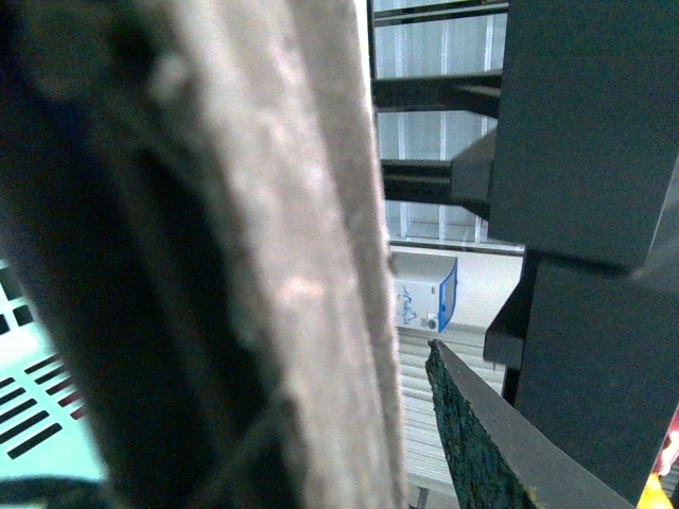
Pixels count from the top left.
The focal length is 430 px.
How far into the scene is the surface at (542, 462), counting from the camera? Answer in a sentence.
The image puts the surface at (542, 462) at a depth of 6.4 centimeters.
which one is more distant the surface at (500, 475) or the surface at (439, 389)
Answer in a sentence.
Of the surface at (500, 475) and the surface at (439, 389), the more remote from the camera is the surface at (439, 389).
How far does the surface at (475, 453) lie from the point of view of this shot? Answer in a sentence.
Measured from the camera, the surface at (475, 453) is 7.5 centimeters away.
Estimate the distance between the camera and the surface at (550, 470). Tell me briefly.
The depth of the surface at (550, 470) is 6.3 centimeters.
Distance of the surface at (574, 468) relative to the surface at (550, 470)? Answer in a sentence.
Between the surface at (550, 470) and the surface at (574, 468), the distance is 0.4 centimeters.
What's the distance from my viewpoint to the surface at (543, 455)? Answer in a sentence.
Relative to the camera, the surface at (543, 455) sits at a depth of 6.6 centimeters.
